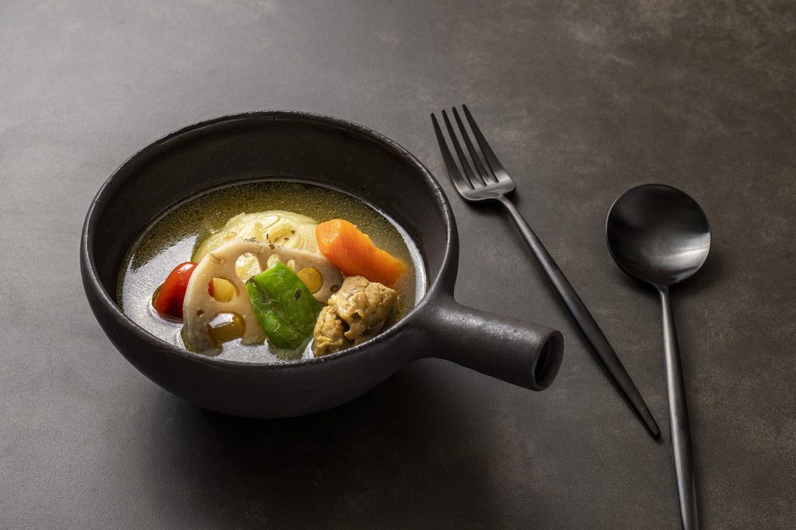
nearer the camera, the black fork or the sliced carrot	the sliced carrot
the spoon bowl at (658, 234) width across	1.6 in
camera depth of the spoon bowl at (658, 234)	22.1 in
